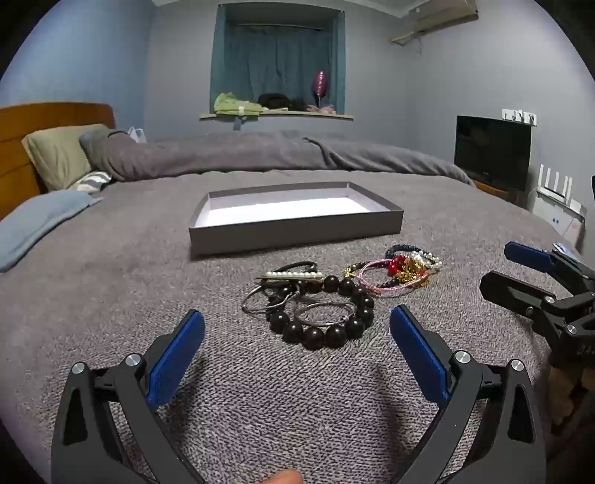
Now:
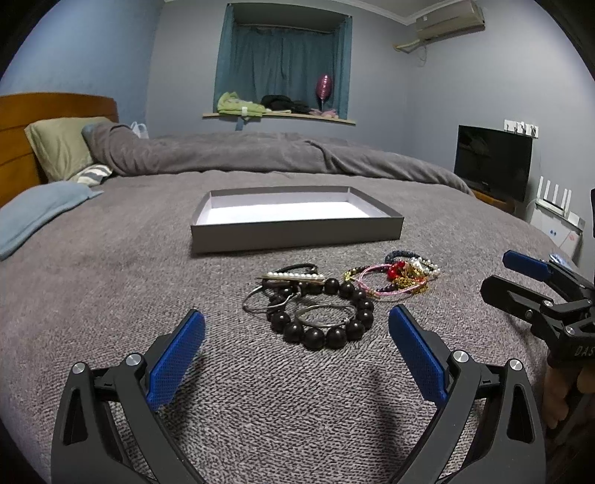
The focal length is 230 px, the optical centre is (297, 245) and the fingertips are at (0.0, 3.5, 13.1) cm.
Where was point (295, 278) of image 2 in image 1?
[293, 277]
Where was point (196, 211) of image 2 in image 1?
[195, 213]
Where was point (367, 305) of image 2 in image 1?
[368, 302]
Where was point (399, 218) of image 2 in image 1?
[399, 212]
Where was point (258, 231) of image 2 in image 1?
[257, 231]
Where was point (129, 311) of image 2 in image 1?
[131, 316]
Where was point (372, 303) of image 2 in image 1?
[372, 300]
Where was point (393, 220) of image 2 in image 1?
[393, 214]
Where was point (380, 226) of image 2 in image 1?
[380, 220]
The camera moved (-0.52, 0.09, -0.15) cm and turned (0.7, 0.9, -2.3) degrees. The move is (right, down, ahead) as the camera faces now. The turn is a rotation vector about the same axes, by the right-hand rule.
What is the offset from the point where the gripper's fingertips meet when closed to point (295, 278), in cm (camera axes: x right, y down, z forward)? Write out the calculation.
Match in image 1: (293, 277)
Lens distortion: small
Without the rotation = (293, 277) rotated by (-0.7, -0.9, 2.3) degrees = (288, 280)
Parallax in x = 288 - 295 = -7 px, too small to triangulate
Estimated depth ~ 19.6 cm
Right of the camera = (x - centre x) * depth / focal length = (295 - 297) * 19.6 / 230 = -0.2 cm
Down from the camera = (y - centre y) * depth / focal length = (278 - 245) * 19.6 / 230 = 2.8 cm
Offset = (right, down, depth) - fingertips = (-0.2, 2.8, 19.6) - (0.0, 3.5, 13.1) = (-0.2, -0.7, 6.5) cm
Between the fingers? no
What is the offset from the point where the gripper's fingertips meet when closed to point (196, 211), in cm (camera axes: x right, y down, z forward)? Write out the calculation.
Match in image 1: (195, 213)
Lens distortion: small
Without the rotation = (195, 213) rotated by (-0.7, -0.9, 2.3) degrees = (192, 211)
Parallax in x = 192 - 196 = -4 px, too small to triangulate
Estimated depth ~ 30.5 cm
Right of the camera ~ -14.4 cm
Down from the camera ~ -4.9 cm
Offset = (right, down, depth) - fingertips = (-14.4, -4.9, 30.5) - (0.0, 3.5, 13.1) = (-14.4, -8.4, 17.4) cm
Between the fingers? no
